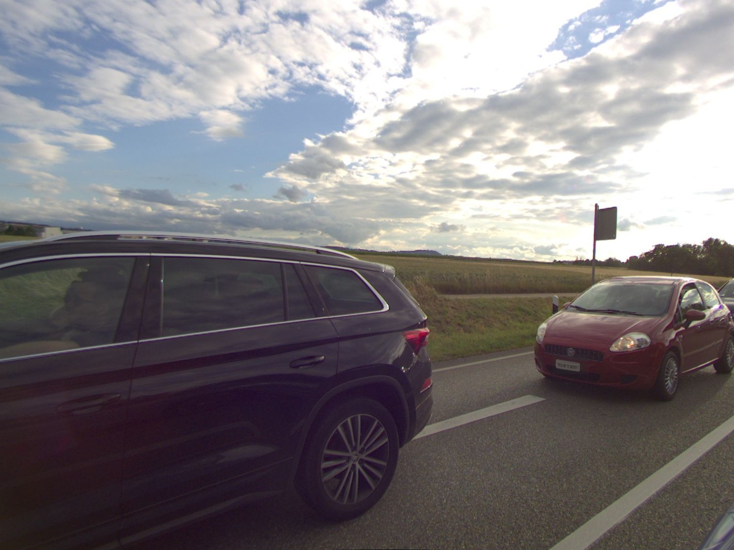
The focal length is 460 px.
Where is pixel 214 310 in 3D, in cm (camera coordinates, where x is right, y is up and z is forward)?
(-81, -18, 248)

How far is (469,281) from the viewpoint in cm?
2093

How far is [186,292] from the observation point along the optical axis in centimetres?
245

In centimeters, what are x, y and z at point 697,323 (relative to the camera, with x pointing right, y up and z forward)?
(433, -62, 577)

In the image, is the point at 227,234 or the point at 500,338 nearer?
the point at 227,234

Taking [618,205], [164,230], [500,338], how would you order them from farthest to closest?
[618,205] → [500,338] → [164,230]

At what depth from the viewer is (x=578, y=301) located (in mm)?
6738

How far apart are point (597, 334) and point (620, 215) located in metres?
10.2

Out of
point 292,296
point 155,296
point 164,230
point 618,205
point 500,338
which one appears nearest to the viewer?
point 155,296

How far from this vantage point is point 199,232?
8.48 feet

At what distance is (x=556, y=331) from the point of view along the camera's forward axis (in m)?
5.82

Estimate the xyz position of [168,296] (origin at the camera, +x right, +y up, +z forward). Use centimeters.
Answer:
(-100, -11, 236)

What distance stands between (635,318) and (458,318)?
26.5ft

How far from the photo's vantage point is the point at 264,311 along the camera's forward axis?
9.00 feet

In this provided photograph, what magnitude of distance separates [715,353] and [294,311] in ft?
21.5

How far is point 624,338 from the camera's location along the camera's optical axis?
5283 millimetres

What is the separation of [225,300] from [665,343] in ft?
16.8

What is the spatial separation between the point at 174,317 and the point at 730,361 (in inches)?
307

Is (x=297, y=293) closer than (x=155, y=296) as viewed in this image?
No

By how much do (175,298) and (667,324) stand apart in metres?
5.49

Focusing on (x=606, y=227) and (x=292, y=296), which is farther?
(x=606, y=227)

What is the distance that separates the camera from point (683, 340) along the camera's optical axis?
5439mm

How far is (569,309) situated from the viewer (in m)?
6.30
